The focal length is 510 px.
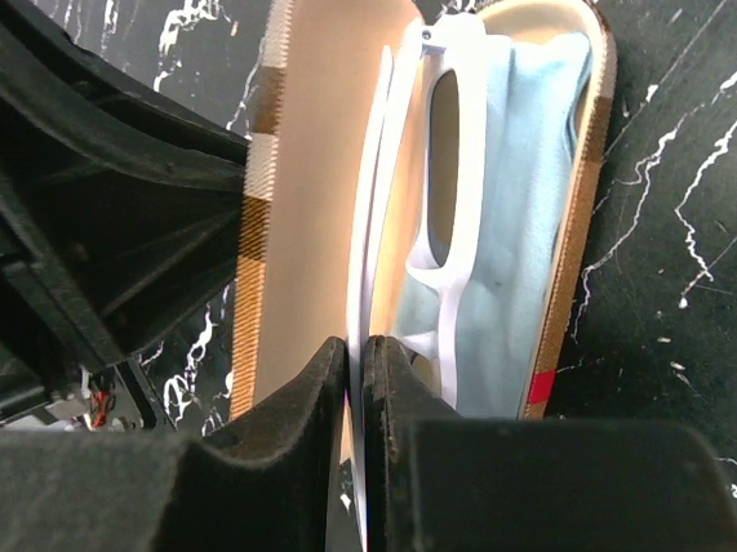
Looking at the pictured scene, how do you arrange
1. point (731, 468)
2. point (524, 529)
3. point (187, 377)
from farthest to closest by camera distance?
1. point (187, 377)
2. point (731, 468)
3. point (524, 529)

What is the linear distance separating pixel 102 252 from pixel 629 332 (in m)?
0.15

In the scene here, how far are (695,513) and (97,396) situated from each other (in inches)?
17.63

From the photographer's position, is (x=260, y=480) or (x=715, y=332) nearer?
(x=260, y=480)

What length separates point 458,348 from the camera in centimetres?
13.9

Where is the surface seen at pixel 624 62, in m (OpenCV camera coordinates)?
(0.073, -0.061, 0.143)

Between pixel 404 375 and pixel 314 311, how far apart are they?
50mm

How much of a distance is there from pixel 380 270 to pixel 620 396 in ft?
0.27

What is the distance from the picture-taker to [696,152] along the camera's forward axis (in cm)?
13.2

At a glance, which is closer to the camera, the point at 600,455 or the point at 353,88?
the point at 600,455

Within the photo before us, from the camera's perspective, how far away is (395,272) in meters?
0.15

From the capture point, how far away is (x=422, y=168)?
0.14 metres

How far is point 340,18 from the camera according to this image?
0.13 meters

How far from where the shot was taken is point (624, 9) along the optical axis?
14.2 cm

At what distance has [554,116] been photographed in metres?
0.13

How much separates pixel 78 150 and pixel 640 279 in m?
0.14

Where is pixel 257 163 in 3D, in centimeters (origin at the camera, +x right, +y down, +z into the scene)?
(-2.8, -2.9, 13.2)

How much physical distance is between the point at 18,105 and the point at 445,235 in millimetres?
92

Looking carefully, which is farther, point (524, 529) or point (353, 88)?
point (353, 88)

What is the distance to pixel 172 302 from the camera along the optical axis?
0.15 m

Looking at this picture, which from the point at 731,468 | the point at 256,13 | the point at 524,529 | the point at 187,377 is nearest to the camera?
the point at 524,529

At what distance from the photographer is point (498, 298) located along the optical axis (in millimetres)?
143

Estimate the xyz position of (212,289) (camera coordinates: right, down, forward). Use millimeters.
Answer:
(-49, 4, 161)
